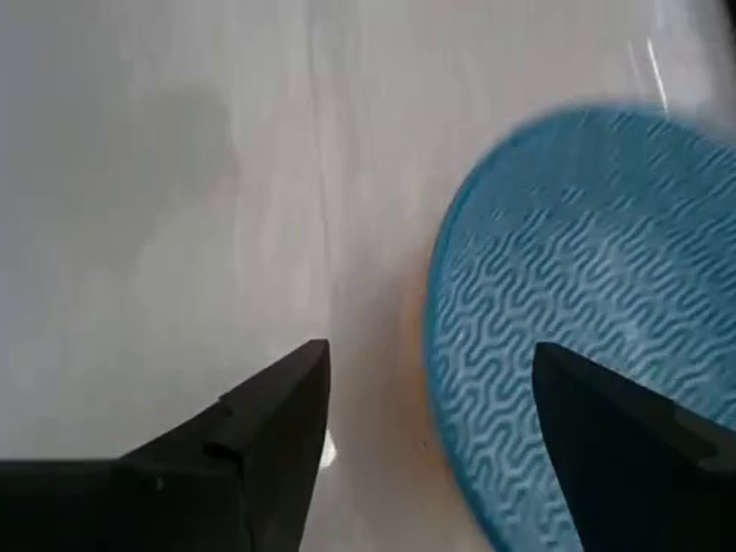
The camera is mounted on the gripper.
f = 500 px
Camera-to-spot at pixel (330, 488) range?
15.3 centimetres
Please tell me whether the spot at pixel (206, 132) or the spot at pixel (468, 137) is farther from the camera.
the spot at pixel (468, 137)
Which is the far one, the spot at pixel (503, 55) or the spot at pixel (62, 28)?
the spot at pixel (503, 55)
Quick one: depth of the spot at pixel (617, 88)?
26.1 centimetres
